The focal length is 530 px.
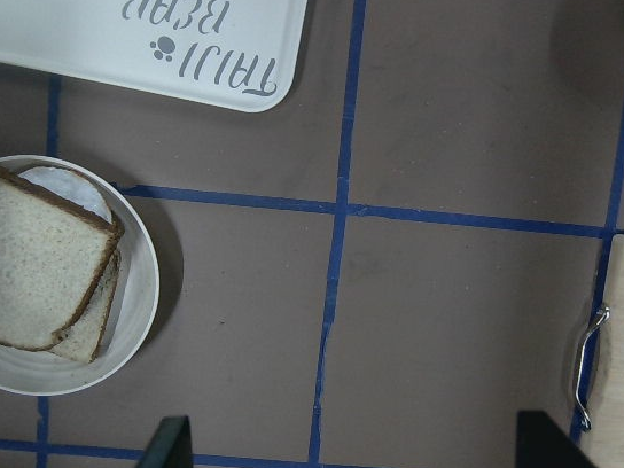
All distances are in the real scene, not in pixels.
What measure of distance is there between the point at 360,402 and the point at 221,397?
12.4cm

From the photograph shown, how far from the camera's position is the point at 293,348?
47.3cm

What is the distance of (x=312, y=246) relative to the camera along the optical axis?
46.2cm

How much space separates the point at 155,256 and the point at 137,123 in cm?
11.3

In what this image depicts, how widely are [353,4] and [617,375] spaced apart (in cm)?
39.4

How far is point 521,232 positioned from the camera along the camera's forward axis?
1.527ft

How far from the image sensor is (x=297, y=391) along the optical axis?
0.478 meters

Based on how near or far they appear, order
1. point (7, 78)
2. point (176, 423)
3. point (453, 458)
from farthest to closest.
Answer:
point (453, 458), point (7, 78), point (176, 423)

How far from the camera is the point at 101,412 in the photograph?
477 millimetres

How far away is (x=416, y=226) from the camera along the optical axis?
46.2cm

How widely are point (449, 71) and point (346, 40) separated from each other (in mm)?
89

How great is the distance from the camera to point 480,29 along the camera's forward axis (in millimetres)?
443

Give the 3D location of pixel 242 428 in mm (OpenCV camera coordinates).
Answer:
(-62, 175, 481)

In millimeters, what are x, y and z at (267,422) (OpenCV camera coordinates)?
(-40, 170, 481)

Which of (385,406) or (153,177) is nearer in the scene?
(153,177)

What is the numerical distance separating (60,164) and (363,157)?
24.6cm

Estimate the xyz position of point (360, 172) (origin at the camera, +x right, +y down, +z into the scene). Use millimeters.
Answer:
(42, -52, 455)

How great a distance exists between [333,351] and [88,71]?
0.313m

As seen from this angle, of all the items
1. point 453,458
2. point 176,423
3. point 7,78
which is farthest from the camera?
point 453,458

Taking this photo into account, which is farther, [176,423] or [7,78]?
[7,78]

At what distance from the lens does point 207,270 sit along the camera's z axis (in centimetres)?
46.3

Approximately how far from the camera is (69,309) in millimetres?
423
